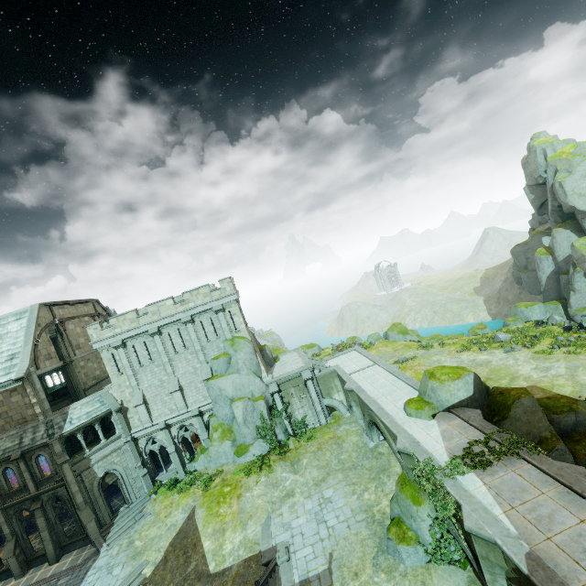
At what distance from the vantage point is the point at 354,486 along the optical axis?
20.5 meters

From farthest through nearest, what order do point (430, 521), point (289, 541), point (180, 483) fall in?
point (180, 483), point (289, 541), point (430, 521)

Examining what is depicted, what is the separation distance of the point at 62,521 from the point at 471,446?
35.5 m

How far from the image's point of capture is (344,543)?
1669 cm

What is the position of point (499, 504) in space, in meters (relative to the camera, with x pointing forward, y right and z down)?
(10.88, 7.67, 7.87)

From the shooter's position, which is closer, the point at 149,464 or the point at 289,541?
the point at 289,541

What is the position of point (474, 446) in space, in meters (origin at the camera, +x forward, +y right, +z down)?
(13.98, 8.67, 7.32)

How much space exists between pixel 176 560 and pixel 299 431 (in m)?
13.1

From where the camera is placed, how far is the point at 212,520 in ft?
69.9

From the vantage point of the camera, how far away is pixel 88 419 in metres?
25.3

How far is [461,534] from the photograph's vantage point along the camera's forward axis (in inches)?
477

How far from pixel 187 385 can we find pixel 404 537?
21.1 meters

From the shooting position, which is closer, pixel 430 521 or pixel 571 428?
pixel 430 521

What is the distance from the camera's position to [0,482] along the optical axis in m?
23.1

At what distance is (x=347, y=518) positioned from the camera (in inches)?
716

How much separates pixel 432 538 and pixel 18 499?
30.0 m

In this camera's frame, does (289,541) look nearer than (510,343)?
Yes

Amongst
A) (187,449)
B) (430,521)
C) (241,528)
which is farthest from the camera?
(187,449)

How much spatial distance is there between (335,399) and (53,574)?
25.6 metres

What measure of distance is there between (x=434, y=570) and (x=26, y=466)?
2922 cm

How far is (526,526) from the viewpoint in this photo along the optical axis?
388 inches

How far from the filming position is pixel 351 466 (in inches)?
887

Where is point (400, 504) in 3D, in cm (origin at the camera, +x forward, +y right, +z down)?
(1525, 560, 1098)
